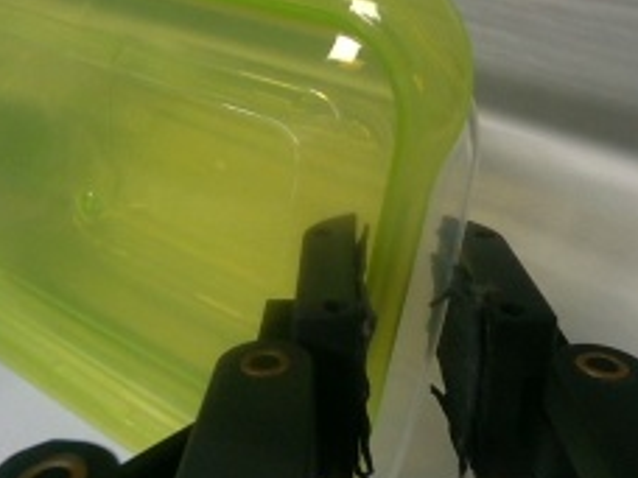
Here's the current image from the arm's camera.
Check which of the container located at x=169, y=160 and pixel x=253, y=451 is farther from the camera. Reply in plain English.
Of the pair the container located at x=169, y=160 and pixel x=253, y=451, the one farther out is the container located at x=169, y=160.
Please report the distance between the lens and pixel x=314, y=258. In cm, please. Reply in plain English.
Pixel x=314, y=258 lies at roughly 9.2 cm from the camera.
So how far away from us is pixel x=23, y=40 in this picture, in cm? Reply in plain English.
Relative to the camera, pixel x=23, y=40 sits at a depth of 15.7 cm.
How far from the camera would you say pixel x=65, y=202 is, in cm? Reply in plain English.
Seen from the camera, pixel x=65, y=202 lies at a depth of 17.4 cm.
whats closer to the camera pixel x=244, y=258 or pixel x=90, y=272
Reply in plain English.
For pixel x=244, y=258 versus pixel x=90, y=272, closer to the camera is pixel x=244, y=258.
